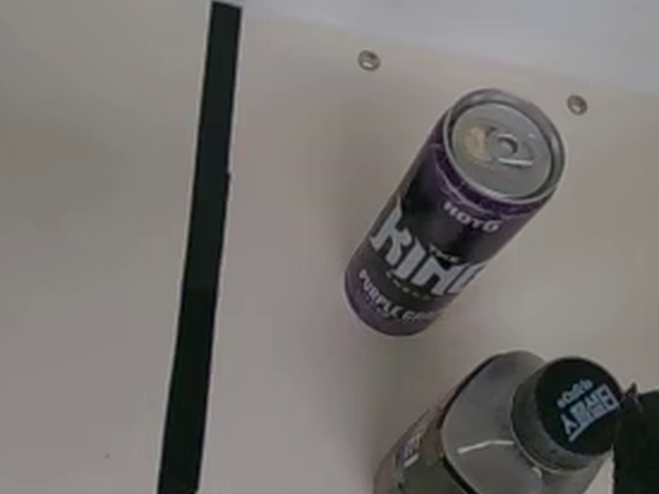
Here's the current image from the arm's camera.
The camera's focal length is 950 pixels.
Operator: To pick up the can, how wide is it across?
1) 33 millimeters 2) 21 millimeters 3) 53 millimeters 4) 13 millimeters
Robot: 3) 53 millimeters
Operator: How far is the can from where the picture was taken?
1) 114 millimeters 2) 213 millimeters 3) 736 millimeters 4) 396 millimeters
Robot: 4) 396 millimeters
